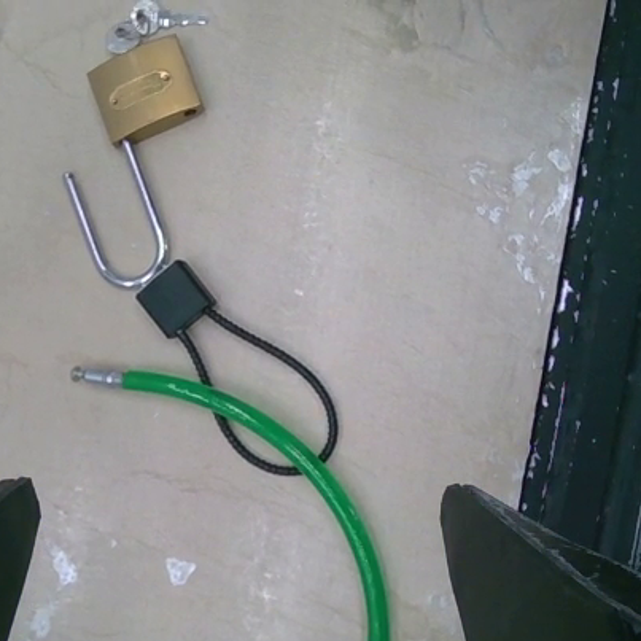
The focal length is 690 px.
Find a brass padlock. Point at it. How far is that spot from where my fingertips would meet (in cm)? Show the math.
Where the fingertips would meet: at (236, 500), depth ≈ 14.8 cm
Brass padlock: at (142, 83), depth ≈ 38.3 cm
Forward = object depth - fingertip depth = 38.3 - 14.8 = 23.5 cm
Right of the fingertips ≈ -6.6 cm
Down from the fingertips ≈ -19.6 cm
Total distance = sqrt(forward^2 + right^2 + down^2) = sqrt(23.5^2 + (-6.6)^2 + (-19.6)^2) = 31.3 cm
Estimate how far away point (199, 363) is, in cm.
38.7
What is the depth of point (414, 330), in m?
0.380
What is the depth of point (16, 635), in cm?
40.6
